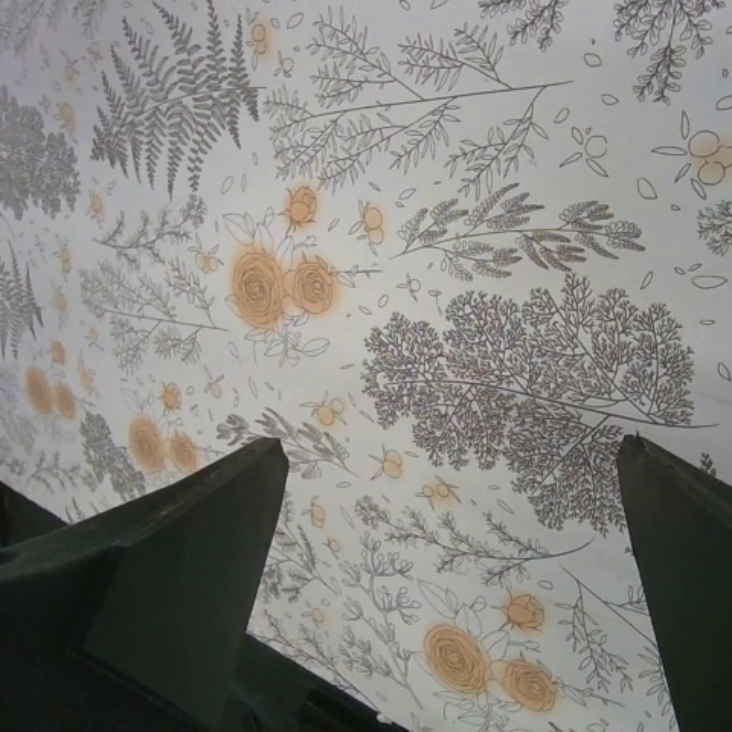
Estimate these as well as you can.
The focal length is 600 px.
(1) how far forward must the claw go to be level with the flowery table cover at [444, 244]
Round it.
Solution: For the fingertips to be even with the flowery table cover at [444, 244], the arm must advance 0.13 metres.
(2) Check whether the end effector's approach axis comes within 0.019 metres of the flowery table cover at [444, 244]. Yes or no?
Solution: no
